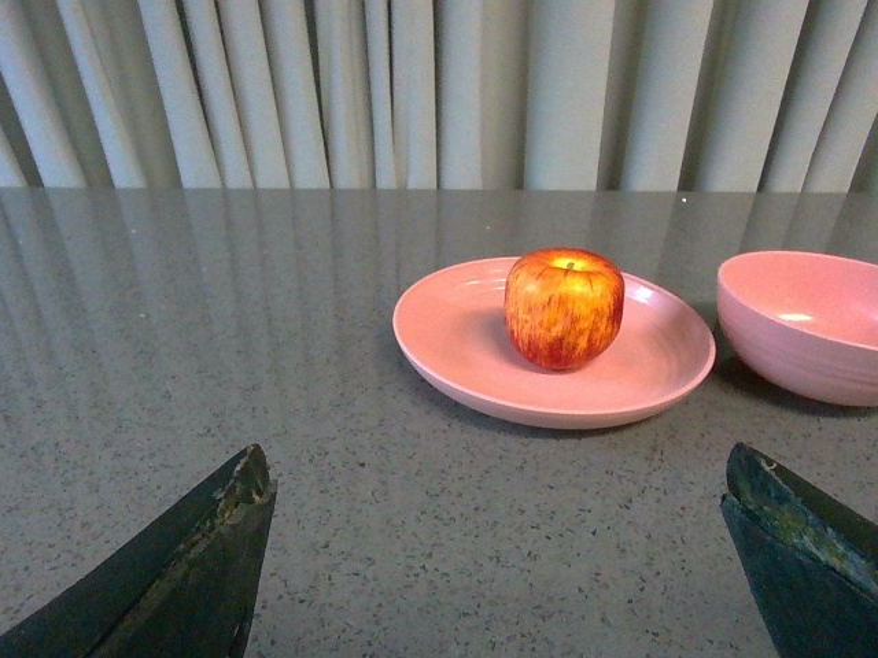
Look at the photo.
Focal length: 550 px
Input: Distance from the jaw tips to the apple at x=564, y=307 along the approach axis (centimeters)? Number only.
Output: 18.3
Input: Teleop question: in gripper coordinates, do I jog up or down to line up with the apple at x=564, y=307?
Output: down
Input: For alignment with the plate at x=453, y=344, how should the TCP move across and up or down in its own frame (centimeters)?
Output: 0.1 right; 11.2 down
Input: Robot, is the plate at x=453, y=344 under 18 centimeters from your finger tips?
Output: Nope.
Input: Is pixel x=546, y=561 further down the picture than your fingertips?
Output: Yep.
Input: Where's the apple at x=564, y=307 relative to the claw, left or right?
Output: right
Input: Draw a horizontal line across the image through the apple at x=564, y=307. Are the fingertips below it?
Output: Yep.
